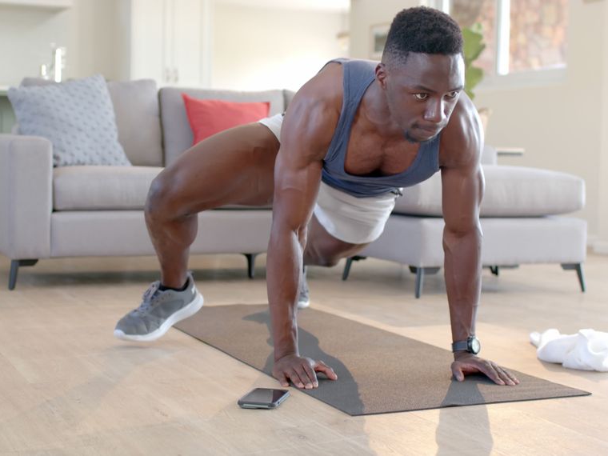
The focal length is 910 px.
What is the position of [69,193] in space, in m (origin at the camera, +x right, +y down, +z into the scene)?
(-0.90, -0.13, 3.46)

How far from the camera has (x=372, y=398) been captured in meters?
1.87

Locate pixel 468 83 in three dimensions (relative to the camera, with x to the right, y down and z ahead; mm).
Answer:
(1039, -914, 5821)

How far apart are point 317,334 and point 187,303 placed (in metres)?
0.39

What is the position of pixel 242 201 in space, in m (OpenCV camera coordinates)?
(-0.16, -0.07, 2.43)

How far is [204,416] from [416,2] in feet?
20.1

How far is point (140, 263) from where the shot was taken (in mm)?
4465

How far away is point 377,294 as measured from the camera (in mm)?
3533

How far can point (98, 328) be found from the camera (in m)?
2.65

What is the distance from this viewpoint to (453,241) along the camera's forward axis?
2034 millimetres

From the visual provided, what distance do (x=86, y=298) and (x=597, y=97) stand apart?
12.7 feet

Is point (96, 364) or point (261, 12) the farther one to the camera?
point (261, 12)

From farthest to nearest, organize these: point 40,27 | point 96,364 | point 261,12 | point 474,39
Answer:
point 261,12, point 40,27, point 474,39, point 96,364

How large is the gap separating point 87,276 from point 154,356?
1.70 metres

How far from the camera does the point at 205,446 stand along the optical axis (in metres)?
1.51

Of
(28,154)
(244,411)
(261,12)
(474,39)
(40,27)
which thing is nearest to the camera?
(244,411)

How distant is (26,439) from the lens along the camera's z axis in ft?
4.99

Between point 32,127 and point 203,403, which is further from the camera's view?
point 32,127

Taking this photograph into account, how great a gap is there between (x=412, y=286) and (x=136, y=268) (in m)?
1.30

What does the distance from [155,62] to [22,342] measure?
18.7 ft

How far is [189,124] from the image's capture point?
4293mm

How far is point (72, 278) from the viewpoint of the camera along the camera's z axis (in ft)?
12.5

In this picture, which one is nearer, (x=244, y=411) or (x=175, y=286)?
(x=244, y=411)
